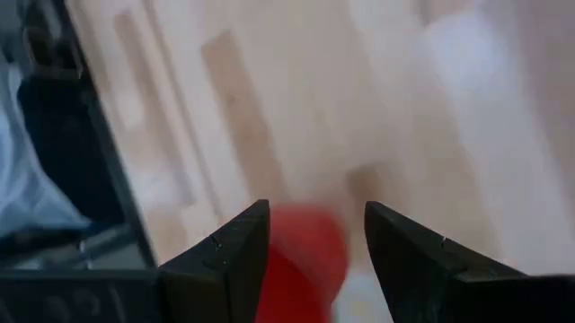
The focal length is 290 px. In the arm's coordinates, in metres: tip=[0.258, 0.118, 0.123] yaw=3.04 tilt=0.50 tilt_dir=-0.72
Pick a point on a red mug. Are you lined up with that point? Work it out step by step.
Red mug: pixel (307, 248)
Going straight down, the gripper lands at: (373, 175)
Offset right in the picture ≈ -0.029 m
Offset up in the picture ≈ -0.040 m
Picture right, in the arm's axes = (cos(yaw), sin(yaw)) = (cos(3.04), sin(3.04)) = (-0.995, 0.101)
Picture up, in the arm's axes = (-sin(yaw), cos(yaw)) = (-0.101, -0.995)
Move = offset right * picture right + offset up * picture up = -0.029 * (-0.995, 0.101) + (-0.040) * (-0.101, -0.995) = (0.033, 0.037) m
Target = tip + move = (0.258, 0.118) + (0.033, 0.037) = (0.291, 0.155) m
Length of the move = sqrt(0.033^2 + 0.037^2) = 0.050 m
Lined up (within 0.02 m)? 0.050 >= 0.02, so no
